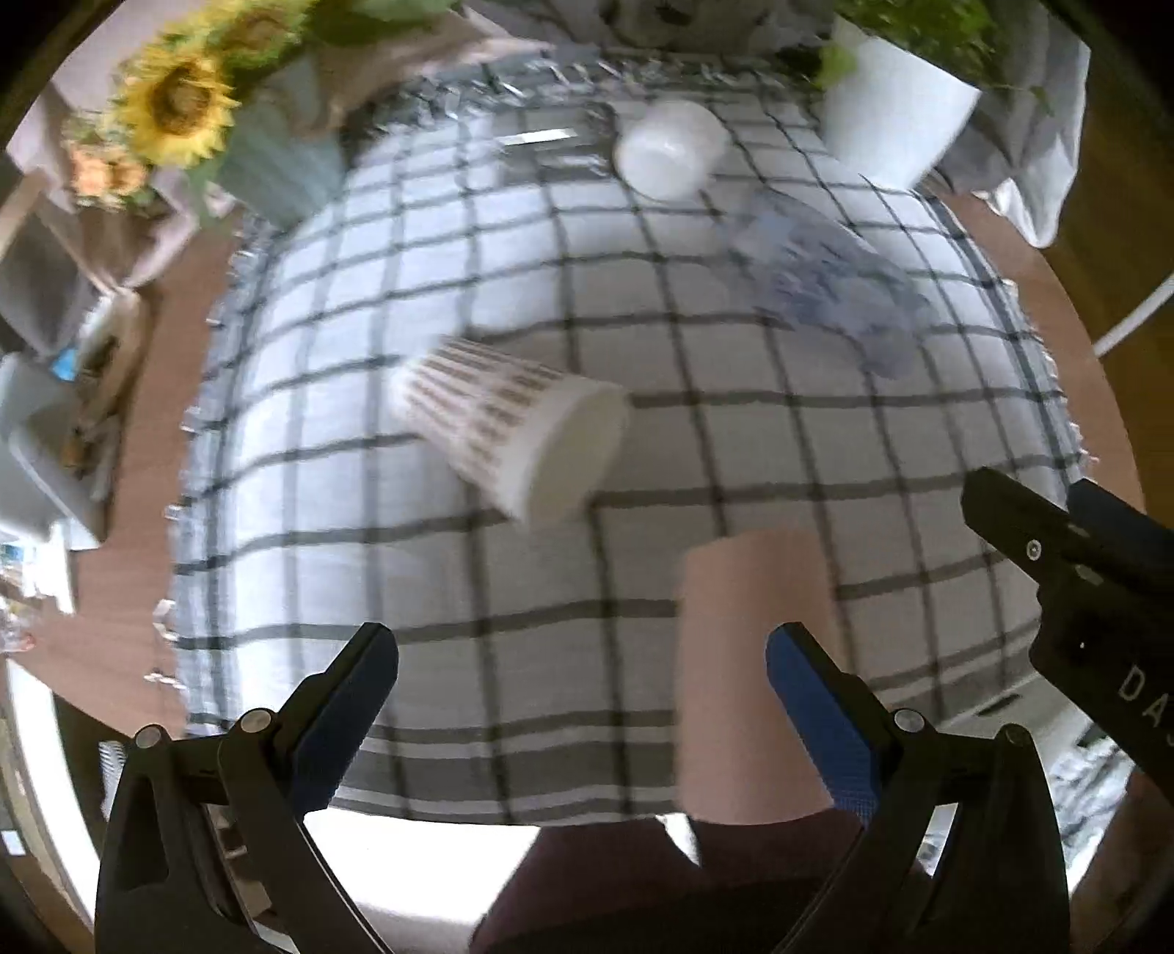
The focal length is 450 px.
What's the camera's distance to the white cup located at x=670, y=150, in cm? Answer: 21.9
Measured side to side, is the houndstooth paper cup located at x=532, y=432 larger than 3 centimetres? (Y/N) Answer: Y.
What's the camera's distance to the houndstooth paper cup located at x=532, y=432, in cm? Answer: 15.6
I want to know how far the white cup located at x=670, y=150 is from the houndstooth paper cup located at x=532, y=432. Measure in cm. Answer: 21.9
